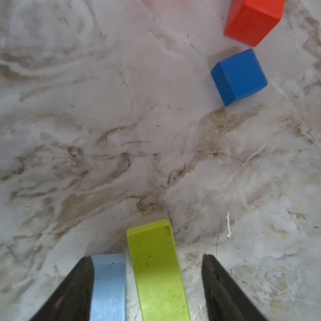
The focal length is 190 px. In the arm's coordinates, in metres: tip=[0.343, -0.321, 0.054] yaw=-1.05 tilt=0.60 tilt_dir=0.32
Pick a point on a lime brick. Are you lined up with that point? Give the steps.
Lime brick: at (156, 269)
Spot straight below the gripper: (142, 251)
Gap right in the picture ≈ 0.009 m
Gap up in the picture ≈ -0.011 m
Picture right, in the arm's axes = (cos(yaw), sin(yaw)) = (cos(-1.05), sin(-1.05)) = (0.498, -0.867)
Picture up, in the arm's axes = (-sin(yaw), cos(yaw)) = (0.867, 0.498)
Move = gap right × picture right + gap up × picture up = 0.009 × (0.498, -0.867) + (-0.011) × (0.867, 0.498) = (-0.005, -0.013) m
Target = tip + move = (0.343, -0.321) + (-0.005, -0.013) = (0.338, -0.334) m
Length of the move = √((-0.005)² + (-0.013)²) = 0.014 m
Lined up (within 0.02 m)? 0.014 < 0.02, so yes
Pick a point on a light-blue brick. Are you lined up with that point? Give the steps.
Light-blue brick: at (109, 284)
Spot straight below the gripper: (142, 251)
Gap right in the picture ≈ -0.021 m
Gap up in the picture ≈ -0.018 m
Picture right, in the arm's axes = (cos(yaw), sin(yaw)) = (cos(-1.05), sin(-1.05)) = (0.498, -0.867)
Picture up, in the arm's axes = (-sin(yaw), cos(yaw)) = (0.867, 0.498)
Move = gap right × picture right + gap up × picture up = -0.021 × (0.498, -0.867) + (-0.018) × (0.867, 0.498) = (-0.026, 0.009) m
Target = tip + move = (0.343, -0.321) + (-0.026, 0.009) = (0.317, -0.312) m
Length of the move = √((-0.026)² + 0.009²) = 0.028 m
Lined up (within 0.02 m)? 0.028 ≥ 0.02, so no
